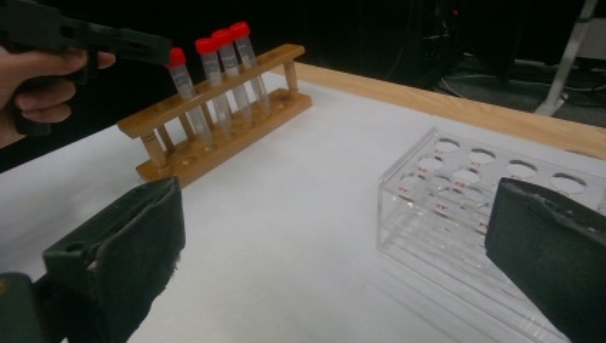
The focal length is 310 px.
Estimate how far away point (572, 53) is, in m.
1.247
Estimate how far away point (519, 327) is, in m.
0.188
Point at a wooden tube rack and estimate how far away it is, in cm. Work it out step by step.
Pixel: (183, 160)
Opposite edges: (207, 82), (240, 150)
Size in the image = √((240 − 207)² + (150 − 82)²) = 76 px
True size ≈ 8.8 cm
Depth = focal length × true size / size in the image = 310 × 8.8 / 76 = 35.9 cm
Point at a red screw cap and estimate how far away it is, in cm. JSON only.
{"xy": [240, 30], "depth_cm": 33.9}
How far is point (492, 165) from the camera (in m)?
0.202
